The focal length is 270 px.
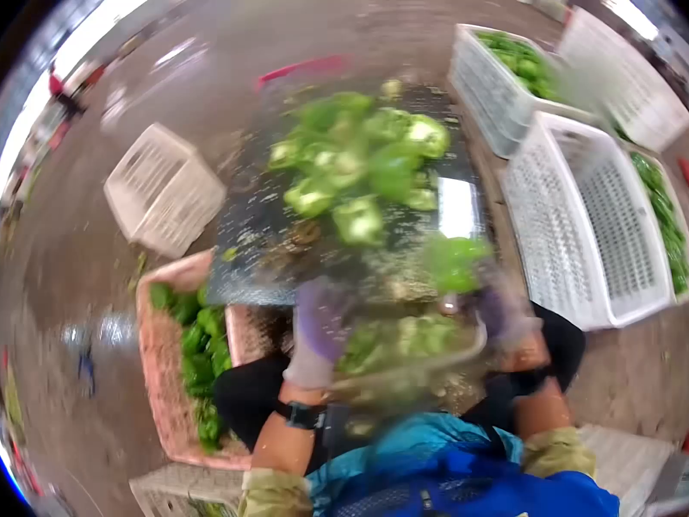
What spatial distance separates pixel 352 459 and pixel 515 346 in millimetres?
293

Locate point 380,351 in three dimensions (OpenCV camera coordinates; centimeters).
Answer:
(7.8, 20.8, 56.5)

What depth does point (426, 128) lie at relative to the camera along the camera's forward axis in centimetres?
53.7

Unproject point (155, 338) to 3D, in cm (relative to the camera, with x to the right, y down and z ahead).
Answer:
(-54.3, 21.2, 58.9)

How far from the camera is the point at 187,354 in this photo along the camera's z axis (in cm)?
65.3

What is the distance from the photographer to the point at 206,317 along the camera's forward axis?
658mm

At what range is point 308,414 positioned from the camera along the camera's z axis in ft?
0.98

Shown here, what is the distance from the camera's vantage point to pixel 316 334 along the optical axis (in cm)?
35.1

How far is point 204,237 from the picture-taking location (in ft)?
2.99

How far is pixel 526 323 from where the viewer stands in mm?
263

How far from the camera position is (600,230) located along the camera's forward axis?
55.6cm

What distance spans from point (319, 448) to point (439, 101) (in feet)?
2.79

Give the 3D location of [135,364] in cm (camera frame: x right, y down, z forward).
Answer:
(-92.4, 42.9, 81.4)

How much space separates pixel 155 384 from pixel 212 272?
1.291 feet

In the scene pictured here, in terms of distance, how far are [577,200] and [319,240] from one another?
54.5 centimetres

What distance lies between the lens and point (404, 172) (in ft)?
1.67

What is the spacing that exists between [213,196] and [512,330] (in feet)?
3.25
